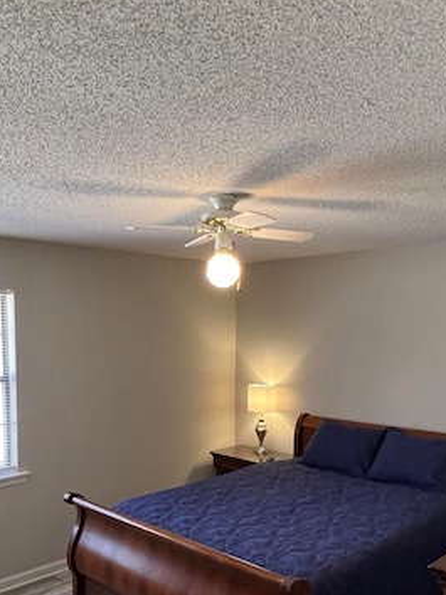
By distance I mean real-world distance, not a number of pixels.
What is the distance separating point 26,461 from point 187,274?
2.03 m

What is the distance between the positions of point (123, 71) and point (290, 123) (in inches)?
21.8

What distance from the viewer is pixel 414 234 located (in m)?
3.78

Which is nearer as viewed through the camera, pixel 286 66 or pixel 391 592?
pixel 286 66

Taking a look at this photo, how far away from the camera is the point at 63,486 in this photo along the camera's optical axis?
3.83 m

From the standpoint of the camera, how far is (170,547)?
249 cm

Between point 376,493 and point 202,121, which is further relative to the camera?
point 376,493

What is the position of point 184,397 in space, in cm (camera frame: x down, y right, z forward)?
(91, -35, 477)

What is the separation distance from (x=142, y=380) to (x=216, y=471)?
1.22 m

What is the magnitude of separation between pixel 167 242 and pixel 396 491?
2232 millimetres

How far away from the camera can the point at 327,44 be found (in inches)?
50.2

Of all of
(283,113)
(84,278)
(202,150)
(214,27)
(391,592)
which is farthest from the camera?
(84,278)

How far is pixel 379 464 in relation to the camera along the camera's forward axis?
3902mm

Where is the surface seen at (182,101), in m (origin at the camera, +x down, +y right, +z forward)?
(-0.48, -0.11, 1.55)

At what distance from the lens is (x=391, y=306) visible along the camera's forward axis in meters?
4.34

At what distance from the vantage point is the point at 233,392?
5236 mm

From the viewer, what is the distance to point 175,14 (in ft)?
3.73

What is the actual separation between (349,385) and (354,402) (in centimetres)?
14

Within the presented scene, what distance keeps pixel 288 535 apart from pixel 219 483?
108 cm

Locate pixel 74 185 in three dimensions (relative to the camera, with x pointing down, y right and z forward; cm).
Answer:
(-43, -61, 235)

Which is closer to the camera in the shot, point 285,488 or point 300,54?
point 300,54

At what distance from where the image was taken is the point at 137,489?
4314 millimetres

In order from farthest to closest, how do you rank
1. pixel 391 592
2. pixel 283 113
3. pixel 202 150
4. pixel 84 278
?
pixel 84 278, pixel 391 592, pixel 202 150, pixel 283 113
